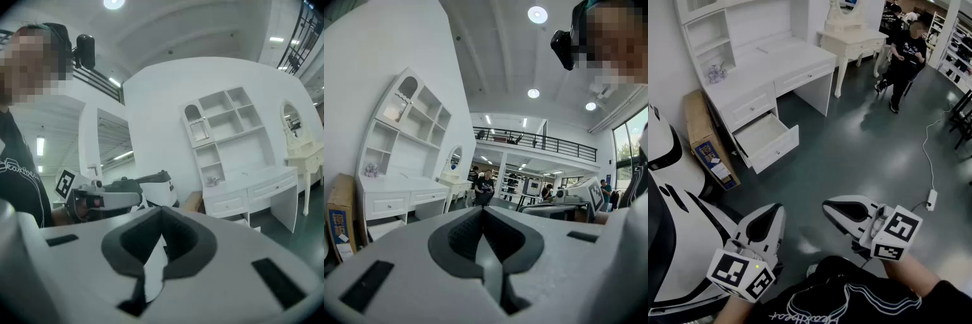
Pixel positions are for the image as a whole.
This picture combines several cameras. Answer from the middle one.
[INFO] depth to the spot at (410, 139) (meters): 1.12
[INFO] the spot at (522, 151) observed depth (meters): 4.66
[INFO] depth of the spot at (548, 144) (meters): 4.41
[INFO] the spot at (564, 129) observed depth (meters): 4.53
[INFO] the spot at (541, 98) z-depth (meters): 4.15
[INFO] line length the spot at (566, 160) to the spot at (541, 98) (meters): 3.39
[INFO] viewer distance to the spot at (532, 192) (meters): 2.57
